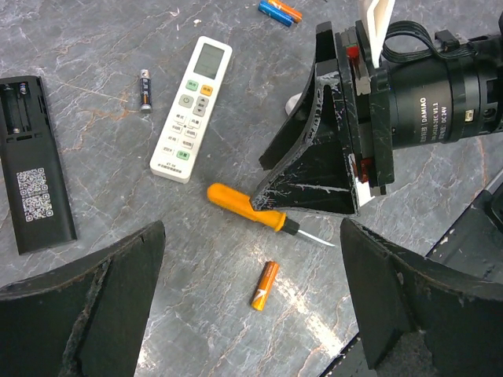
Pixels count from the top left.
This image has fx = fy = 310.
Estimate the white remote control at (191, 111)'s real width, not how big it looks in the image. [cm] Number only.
3.5

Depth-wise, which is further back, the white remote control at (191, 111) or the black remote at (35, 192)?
white remote control

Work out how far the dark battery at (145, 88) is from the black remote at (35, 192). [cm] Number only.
12.8

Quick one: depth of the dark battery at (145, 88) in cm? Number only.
28.6

